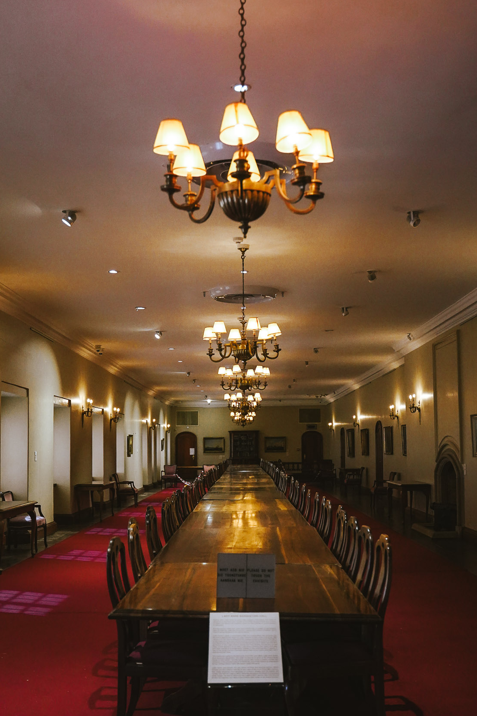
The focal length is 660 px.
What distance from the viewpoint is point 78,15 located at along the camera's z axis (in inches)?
123

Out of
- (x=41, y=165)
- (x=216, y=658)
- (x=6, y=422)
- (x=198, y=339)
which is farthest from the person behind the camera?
(x=198, y=339)

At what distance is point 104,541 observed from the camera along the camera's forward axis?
10420mm

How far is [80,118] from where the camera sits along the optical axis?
411cm

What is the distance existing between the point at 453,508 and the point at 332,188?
712 centimetres

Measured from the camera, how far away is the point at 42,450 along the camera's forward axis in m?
10.7

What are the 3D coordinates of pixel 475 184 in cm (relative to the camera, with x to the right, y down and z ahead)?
(189, -139, 525)

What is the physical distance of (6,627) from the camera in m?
5.49

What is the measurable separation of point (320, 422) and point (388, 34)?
1067 inches

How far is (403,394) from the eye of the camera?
1471 centimetres

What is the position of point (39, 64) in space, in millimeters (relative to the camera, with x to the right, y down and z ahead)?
(-1065, -1564, 3525)

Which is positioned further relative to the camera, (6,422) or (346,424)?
(346,424)

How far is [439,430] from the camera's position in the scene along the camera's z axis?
1161cm

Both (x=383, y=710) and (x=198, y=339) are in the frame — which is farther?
(x=198, y=339)

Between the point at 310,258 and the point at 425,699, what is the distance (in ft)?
15.5

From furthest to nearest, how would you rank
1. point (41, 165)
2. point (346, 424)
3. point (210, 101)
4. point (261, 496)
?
point (346, 424) → point (261, 496) → point (41, 165) → point (210, 101)

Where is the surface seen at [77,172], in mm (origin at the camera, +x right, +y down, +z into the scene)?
(-1210, -1393, 4962)

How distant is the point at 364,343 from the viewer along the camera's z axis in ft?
45.7

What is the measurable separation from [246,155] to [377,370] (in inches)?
622

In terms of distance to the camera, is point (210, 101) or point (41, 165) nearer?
point (210, 101)

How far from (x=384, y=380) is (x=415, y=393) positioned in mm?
3623

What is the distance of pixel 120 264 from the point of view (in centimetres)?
754

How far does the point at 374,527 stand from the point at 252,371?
383cm
